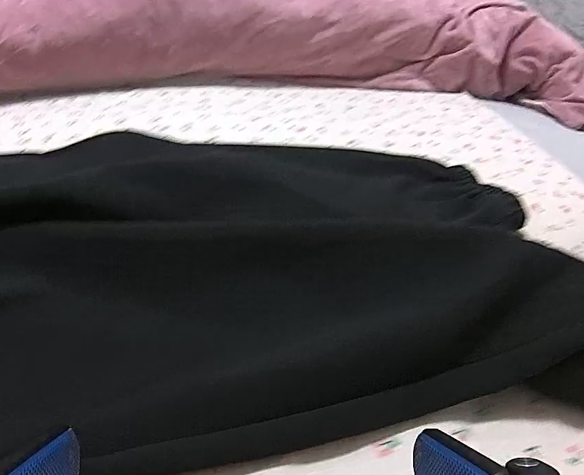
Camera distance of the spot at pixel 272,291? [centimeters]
Somewhere near 26.9 centimeters.
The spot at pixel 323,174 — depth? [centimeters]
The camera is 45.5 centimeters from the spot at pixel 323,174.
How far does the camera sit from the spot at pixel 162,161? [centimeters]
Roughly 34.5 centimeters.
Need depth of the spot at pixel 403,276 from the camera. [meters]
The camera is 0.269 meters from the spot at pixel 403,276.
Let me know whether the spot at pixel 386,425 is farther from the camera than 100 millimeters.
Yes.
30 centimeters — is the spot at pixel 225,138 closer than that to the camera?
No.
